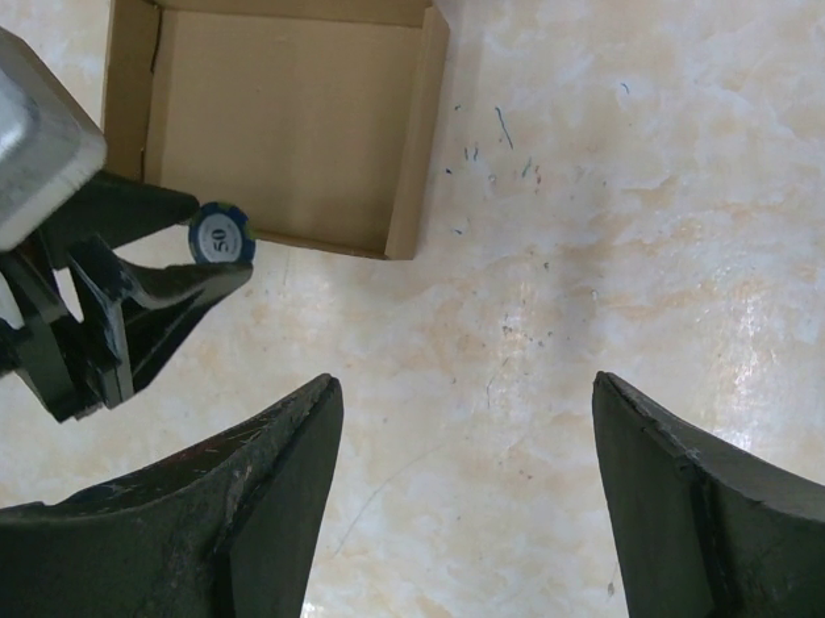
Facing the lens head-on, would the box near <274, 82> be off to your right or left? right
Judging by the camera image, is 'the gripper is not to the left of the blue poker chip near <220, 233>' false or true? true
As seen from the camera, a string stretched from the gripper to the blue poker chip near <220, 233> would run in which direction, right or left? left
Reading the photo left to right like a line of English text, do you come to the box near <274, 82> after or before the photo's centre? before
